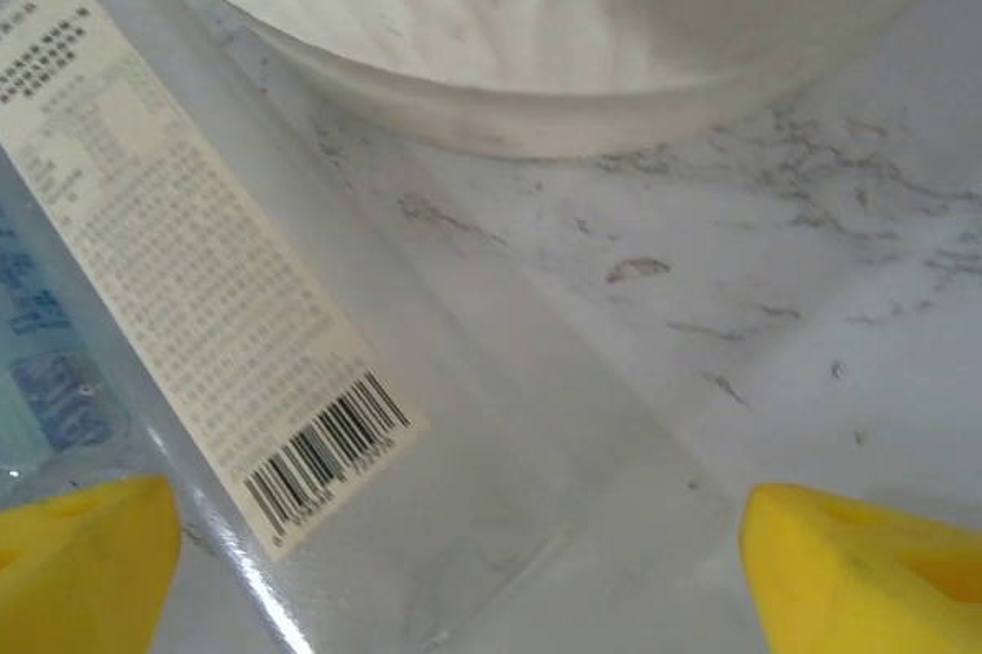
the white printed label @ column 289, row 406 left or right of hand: left
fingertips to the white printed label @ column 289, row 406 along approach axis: 16 mm
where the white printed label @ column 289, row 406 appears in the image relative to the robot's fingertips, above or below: above
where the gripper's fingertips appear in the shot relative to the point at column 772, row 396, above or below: below
